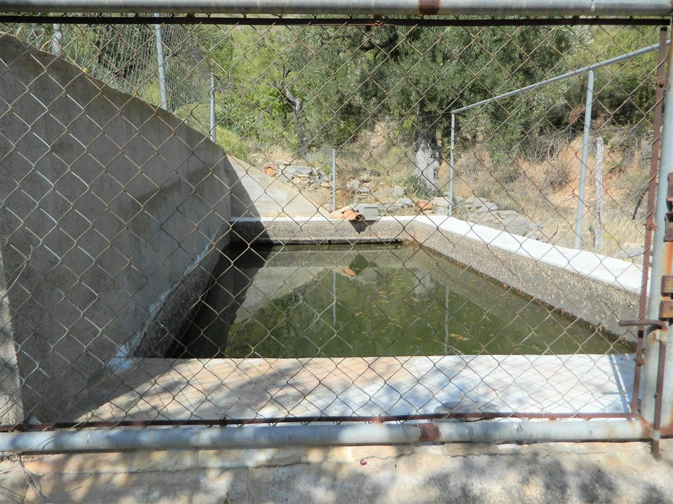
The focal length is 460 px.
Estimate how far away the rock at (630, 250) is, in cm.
475.8
